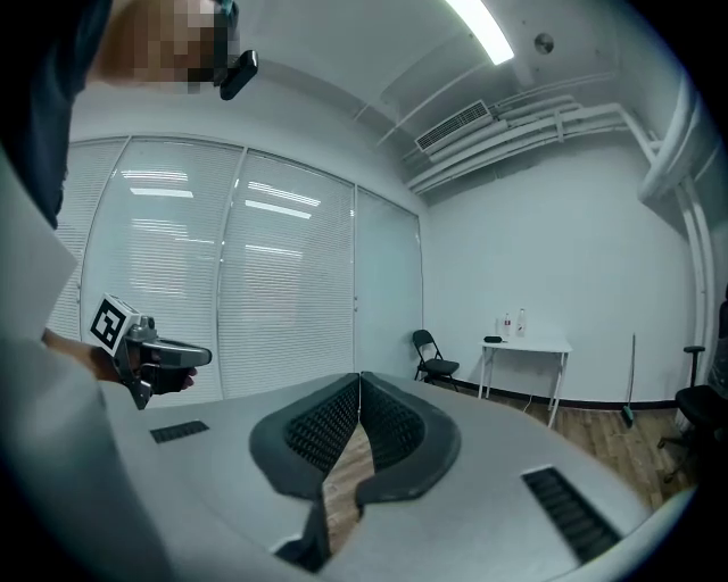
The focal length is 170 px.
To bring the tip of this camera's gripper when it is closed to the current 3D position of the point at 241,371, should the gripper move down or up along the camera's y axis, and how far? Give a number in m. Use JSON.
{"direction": "down", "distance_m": 0.545}

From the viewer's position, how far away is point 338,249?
1575mm

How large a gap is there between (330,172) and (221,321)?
1645mm

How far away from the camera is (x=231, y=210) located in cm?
104.5

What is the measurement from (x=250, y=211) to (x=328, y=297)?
93.8 cm

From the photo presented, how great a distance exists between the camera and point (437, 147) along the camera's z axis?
167.4 centimetres

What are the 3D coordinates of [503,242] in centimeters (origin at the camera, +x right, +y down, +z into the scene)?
(168.6, -53.7, 168.3)

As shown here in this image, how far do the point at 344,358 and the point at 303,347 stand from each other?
410 mm

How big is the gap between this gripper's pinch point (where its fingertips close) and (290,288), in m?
1.307

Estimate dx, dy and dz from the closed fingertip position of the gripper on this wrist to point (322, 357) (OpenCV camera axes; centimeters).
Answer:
(-33.0, 54.5, 128.7)

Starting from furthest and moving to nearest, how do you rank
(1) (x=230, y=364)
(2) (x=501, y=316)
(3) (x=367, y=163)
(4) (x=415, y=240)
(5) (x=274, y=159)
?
(4) (x=415, y=240) > (3) (x=367, y=163) > (2) (x=501, y=316) > (5) (x=274, y=159) > (1) (x=230, y=364)

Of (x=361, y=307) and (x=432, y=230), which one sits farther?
(x=432, y=230)

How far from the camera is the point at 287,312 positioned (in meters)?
1.259

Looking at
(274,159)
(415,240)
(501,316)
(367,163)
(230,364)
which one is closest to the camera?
(230,364)

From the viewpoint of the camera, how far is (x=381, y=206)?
1976 mm

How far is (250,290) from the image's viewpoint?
43.87 inches

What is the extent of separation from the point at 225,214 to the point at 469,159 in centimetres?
262.9

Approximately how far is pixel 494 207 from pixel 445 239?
0.794m

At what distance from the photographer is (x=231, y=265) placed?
104.4 centimetres

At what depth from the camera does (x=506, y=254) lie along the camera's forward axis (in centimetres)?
165.1

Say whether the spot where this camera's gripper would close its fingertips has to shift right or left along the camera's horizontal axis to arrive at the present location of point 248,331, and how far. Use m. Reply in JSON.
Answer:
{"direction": "left", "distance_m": 0.799}

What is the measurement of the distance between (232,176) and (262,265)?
0.790 meters

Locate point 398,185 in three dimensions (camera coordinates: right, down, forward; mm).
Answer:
(521, -1445, 2208)

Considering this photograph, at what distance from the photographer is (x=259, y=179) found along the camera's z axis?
117.4 centimetres

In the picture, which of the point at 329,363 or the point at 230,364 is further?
the point at 329,363

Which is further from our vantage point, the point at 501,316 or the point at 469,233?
the point at 469,233

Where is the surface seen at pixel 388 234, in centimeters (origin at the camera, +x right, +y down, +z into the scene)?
(31.8, -63.5, 199.9)
